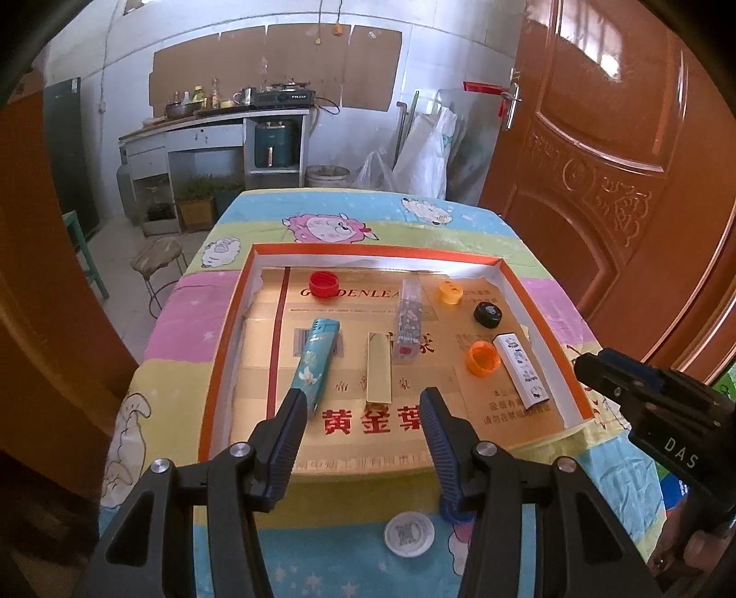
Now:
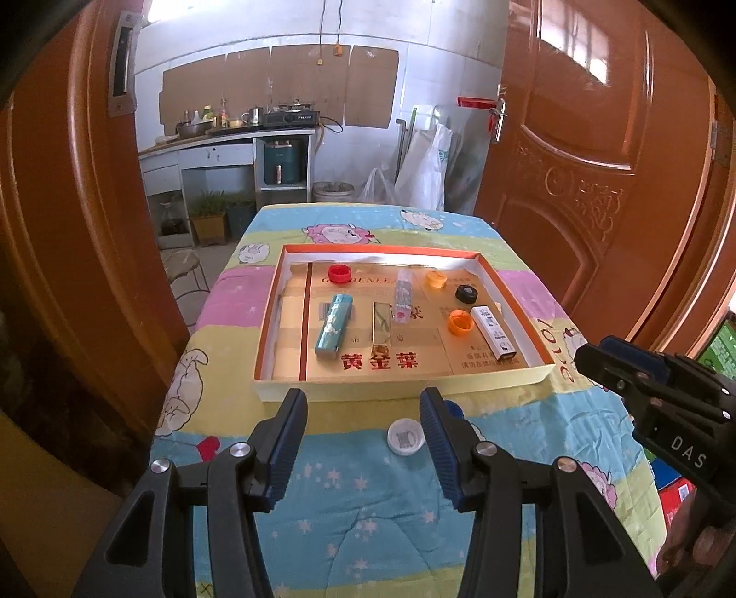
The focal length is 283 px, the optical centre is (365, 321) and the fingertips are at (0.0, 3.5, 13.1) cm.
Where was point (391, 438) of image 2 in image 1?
[390, 534]
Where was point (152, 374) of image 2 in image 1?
[87, 430]
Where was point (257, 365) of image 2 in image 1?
[204, 425]
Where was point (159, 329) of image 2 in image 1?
[85, 366]
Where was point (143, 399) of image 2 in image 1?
[80, 464]
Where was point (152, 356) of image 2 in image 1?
[77, 404]
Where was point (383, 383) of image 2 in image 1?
[380, 455]
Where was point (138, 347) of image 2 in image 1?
[57, 393]
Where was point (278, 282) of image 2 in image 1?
[241, 297]
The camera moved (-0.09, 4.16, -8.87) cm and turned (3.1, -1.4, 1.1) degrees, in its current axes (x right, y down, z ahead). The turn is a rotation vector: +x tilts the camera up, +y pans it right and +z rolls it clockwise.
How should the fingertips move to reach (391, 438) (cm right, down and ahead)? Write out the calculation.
Same point in image 1: (390, 534)
Lens distortion: too large to triangulate
Depth ≈ 21.1 cm
Right of the camera ≈ 2.1 cm
Down from the camera ≈ 9.3 cm
Offset = (right, down, depth) − fingertips = (2.1, 9.3, 21.1) − (0.0, 3.5, 13.1) = (2.1, 5.8, 8.0) cm
Between the fingers? no
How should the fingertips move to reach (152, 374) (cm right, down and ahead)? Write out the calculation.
Same point in image 1: (87, 430)
Lens distortion: too large to triangulate
Depth ≈ 20.9 cm
Right of the camera ≈ -20.1 cm
Down from the camera ≈ 5.0 cm
Offset = (right, down, depth) − fingertips = (-20.1, 5.0, 20.9) − (0.0, 3.5, 13.1) = (-20.1, 1.5, 7.8) cm
Between the fingers? no
